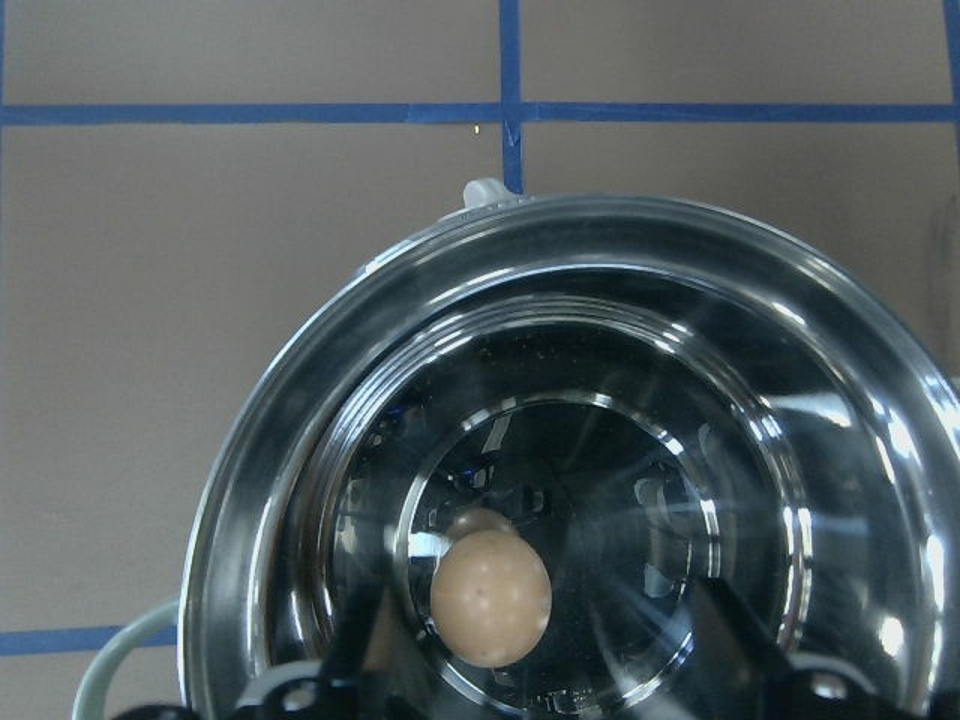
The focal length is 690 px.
The approach depth from the fingertips to the egg near [491, 599] is about 0.069 m.
The sideways correction needed to align the end effector with the egg near [491, 599] is 0.010 m left.
